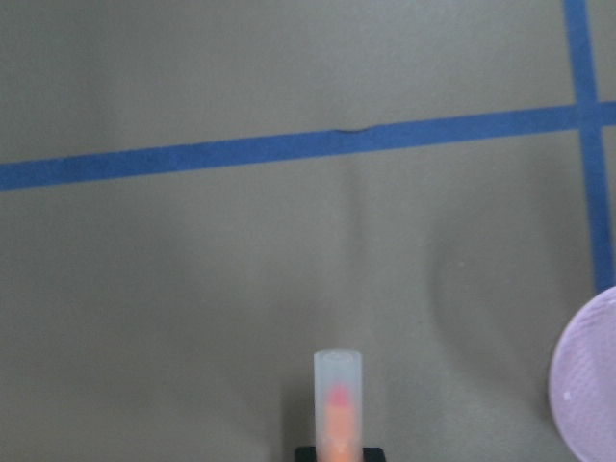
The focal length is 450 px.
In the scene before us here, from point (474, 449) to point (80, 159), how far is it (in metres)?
0.194

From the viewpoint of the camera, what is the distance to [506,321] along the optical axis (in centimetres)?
18.1

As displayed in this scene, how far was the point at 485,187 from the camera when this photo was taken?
0.592ft

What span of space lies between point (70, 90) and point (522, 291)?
0.195 meters

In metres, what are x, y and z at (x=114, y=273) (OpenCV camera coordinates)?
(-0.075, 0.016, 0.173)

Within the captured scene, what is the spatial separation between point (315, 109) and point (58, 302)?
0.125 meters

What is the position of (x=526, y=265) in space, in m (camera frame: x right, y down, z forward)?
(0.089, 0.013, 0.181)

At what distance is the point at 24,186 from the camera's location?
0.563 feet

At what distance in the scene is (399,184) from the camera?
0.587ft

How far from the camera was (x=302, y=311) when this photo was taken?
0.177 metres

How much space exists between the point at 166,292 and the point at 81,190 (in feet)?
0.169

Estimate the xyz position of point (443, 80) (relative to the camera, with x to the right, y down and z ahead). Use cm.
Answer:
(5.4, -6.1, 18.0)

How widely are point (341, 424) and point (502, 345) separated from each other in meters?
0.078

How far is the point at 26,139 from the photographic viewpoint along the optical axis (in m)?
0.172

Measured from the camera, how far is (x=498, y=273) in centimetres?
18.1

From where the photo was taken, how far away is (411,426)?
0.179 m

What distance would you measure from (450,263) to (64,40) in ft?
0.574

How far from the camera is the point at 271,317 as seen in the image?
0.578 feet
